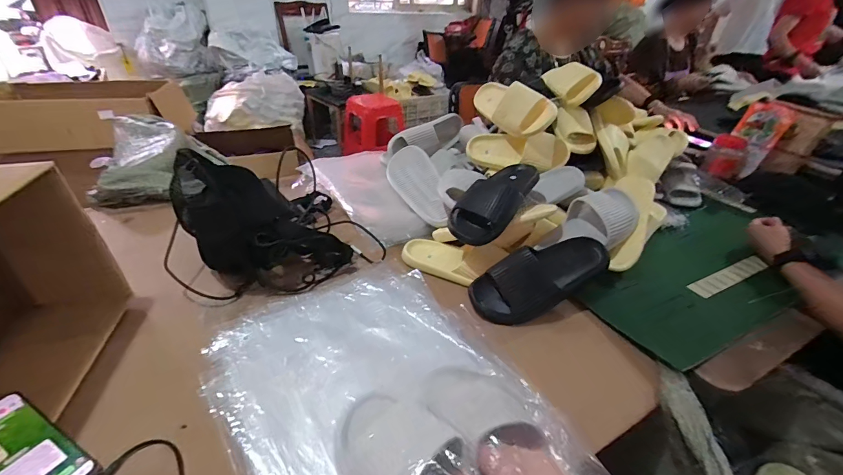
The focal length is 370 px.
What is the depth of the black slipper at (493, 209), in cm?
75.0
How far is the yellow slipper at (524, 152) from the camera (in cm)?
92.5
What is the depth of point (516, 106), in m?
0.884
